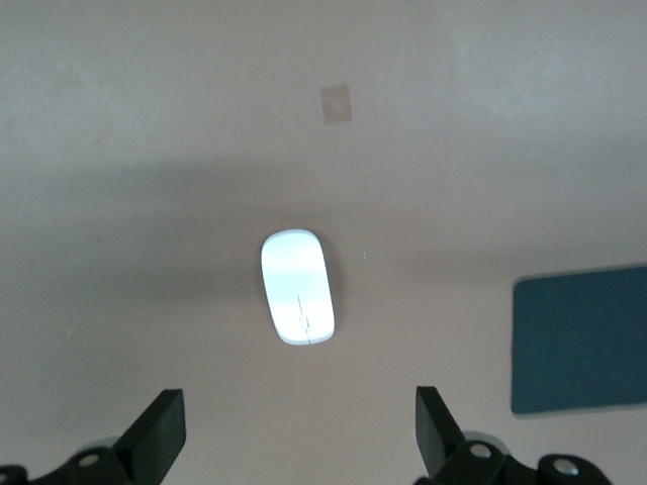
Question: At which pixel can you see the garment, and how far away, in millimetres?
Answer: I don't see the garment anywhere in the frame.

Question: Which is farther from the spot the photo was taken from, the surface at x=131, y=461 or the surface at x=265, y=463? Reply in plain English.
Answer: Of the surface at x=131, y=461 and the surface at x=265, y=463, the more distant from the viewpoint is the surface at x=265, y=463.

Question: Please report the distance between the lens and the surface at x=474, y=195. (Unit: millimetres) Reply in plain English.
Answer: As far as I can tell, the surface at x=474, y=195 is 351mm from the camera.

